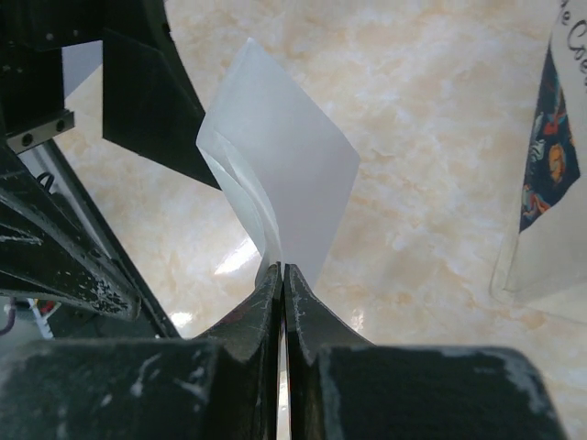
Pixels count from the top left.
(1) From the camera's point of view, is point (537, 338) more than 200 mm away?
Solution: yes
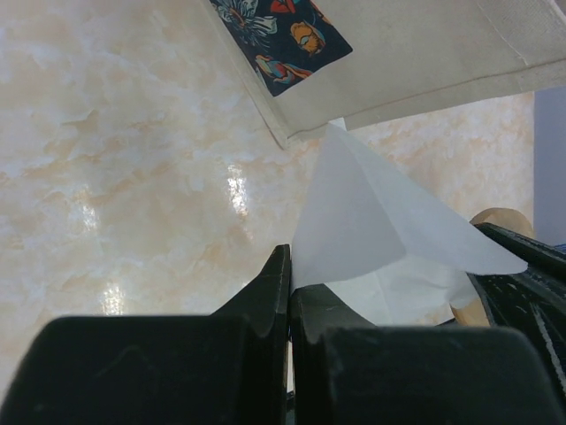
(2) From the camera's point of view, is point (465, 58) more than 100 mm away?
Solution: yes
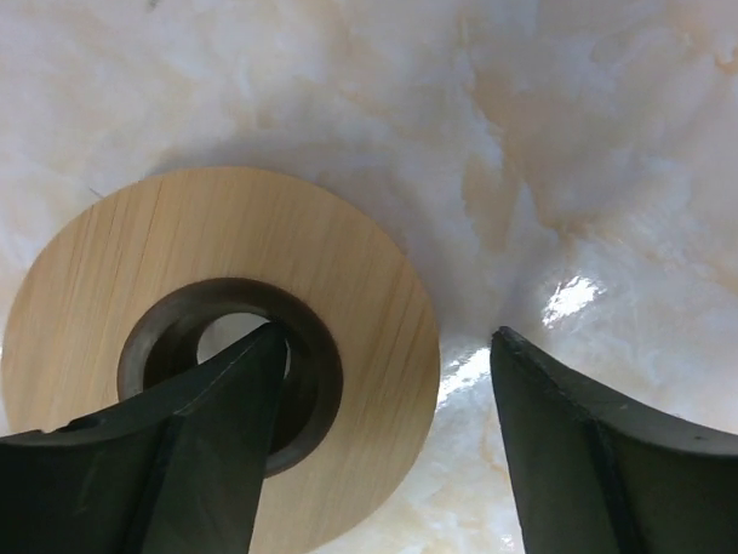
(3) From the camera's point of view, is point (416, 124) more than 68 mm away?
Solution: yes
